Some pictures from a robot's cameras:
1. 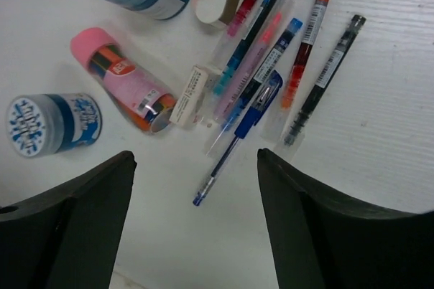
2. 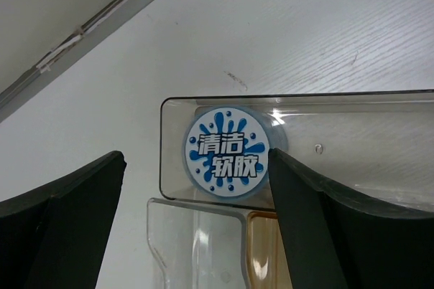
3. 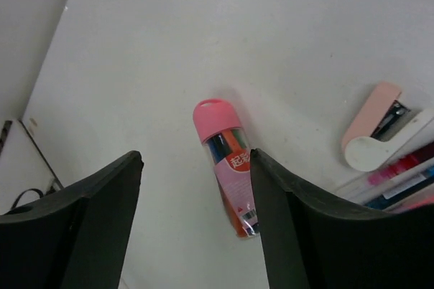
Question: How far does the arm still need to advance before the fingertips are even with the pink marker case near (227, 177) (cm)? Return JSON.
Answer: {"value_cm": 3.8}

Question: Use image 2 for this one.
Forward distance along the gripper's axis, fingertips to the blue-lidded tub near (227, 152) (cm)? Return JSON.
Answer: {"value_cm": 2.2}

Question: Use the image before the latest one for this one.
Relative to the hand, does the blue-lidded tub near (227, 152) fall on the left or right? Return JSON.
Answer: {"value": "right"}

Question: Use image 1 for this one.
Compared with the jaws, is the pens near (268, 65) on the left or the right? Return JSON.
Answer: {"value": "right"}

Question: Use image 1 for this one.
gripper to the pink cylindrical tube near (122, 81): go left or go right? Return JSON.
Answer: {"value": "left"}

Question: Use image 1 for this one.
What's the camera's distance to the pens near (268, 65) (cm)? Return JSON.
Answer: {"value_cm": 23.5}

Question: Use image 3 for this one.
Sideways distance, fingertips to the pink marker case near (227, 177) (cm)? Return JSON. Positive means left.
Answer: {"left_cm": -2.4}

